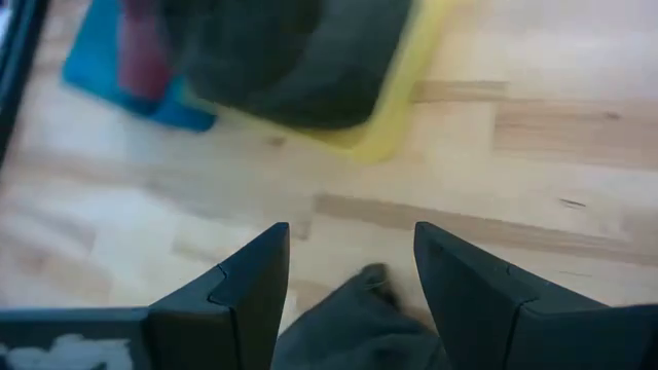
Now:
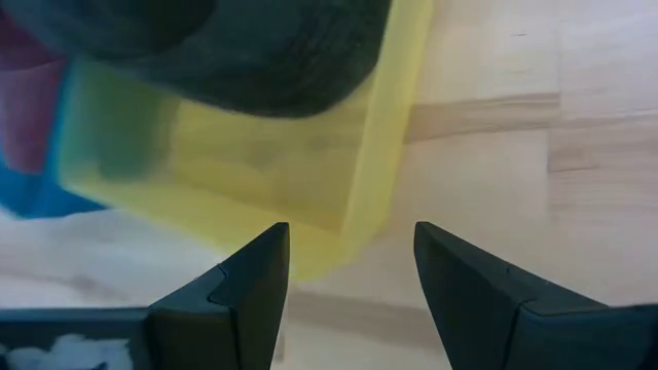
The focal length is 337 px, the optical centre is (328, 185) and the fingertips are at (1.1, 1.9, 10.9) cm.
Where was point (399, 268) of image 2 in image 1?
[398, 180]
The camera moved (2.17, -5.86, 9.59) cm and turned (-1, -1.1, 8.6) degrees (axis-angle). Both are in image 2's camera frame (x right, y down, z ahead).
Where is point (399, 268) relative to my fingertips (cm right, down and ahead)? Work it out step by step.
Same point in image 1: (398, 180)
Lens distortion: small
Without the rotation = (398, 180) rotated by (1, 1.1, -8.6) degrees = (403, 163)
Parallax in y = 163 − 268 = -105 px
Pixels from centre = 163 − 185 = -22 px
Depth = (focal length × move down − pixels from centre × move ahead) ÷ parallax = (337 × (-5.86) − (-22) × 9.59) ÷ (-105) = (-1974.82 − (-210.98)) ÷ (-105) = -1763.84 ÷ (-105) = 16.8 cm
Right of the camera = (x − centre x) × depth ÷ focal length = (399 − 328) × 16.8 ÷ 337 = 3.5 cm
Down from the camera = (y − centre y) × depth ÷ focal length = (268 − 185) × 16.8 ÷ 337 = 4.1 cm
Offset = (right, down, depth) − fingertips = (3.5, 4.1, 16.8) − (1.1, 1.9, 10.9) = (2.4, 2.2, 5.9) cm
Between the fingers? no
